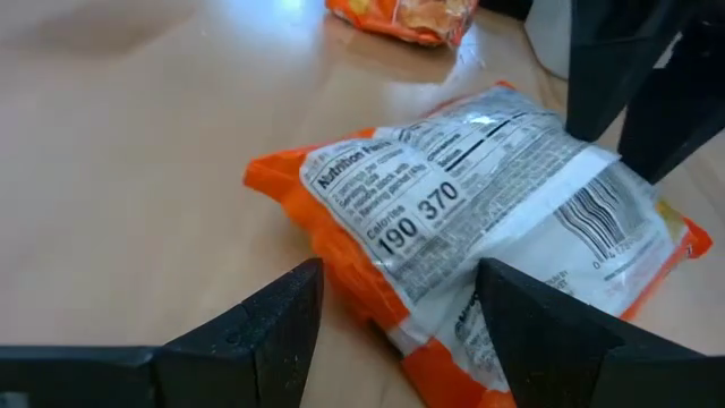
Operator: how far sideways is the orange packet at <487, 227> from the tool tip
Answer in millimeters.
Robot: right: 27 millimeters
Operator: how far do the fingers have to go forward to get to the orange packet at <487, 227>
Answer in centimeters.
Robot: 0.5 centimeters
